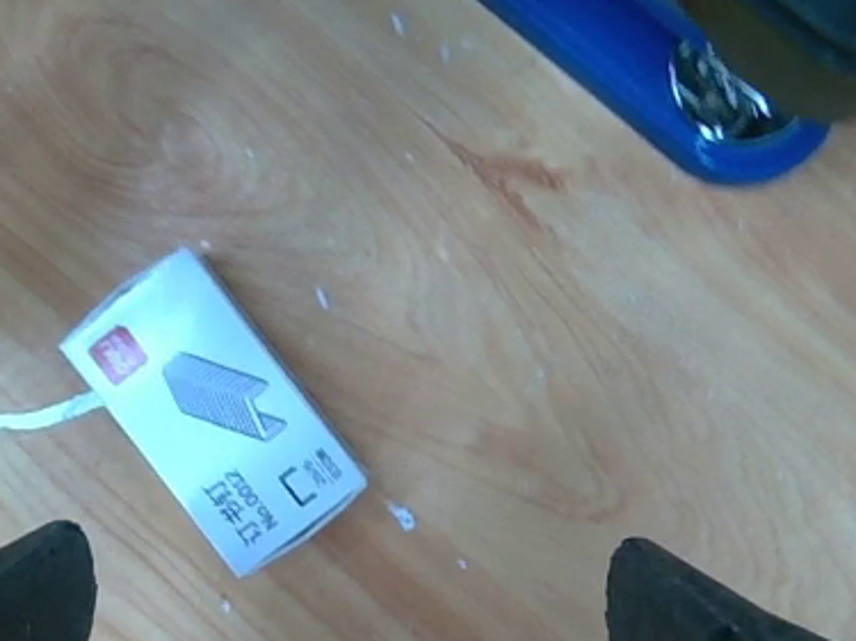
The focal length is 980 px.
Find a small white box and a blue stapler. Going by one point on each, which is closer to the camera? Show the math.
Small white box: at (222, 425), depth ~ 17.9 cm
Blue stapler: at (740, 10), depth ~ 13.7 cm
Compare the depths: 13.7 < 17.9
Answer: blue stapler
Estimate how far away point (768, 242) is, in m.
0.19
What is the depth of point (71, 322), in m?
0.19
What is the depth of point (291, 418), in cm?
17.9
